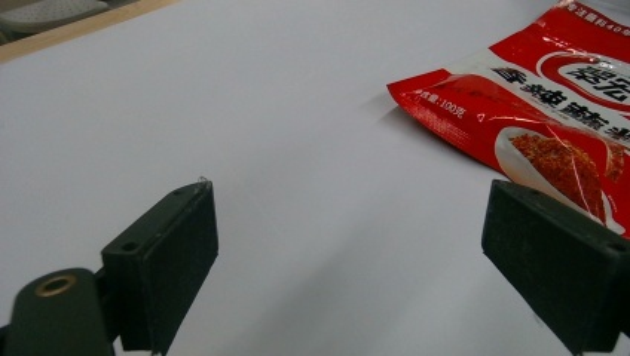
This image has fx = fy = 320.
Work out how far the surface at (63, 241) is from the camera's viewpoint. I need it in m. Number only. 0.173
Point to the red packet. (549, 111)
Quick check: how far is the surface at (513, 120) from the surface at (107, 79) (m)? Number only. 0.298
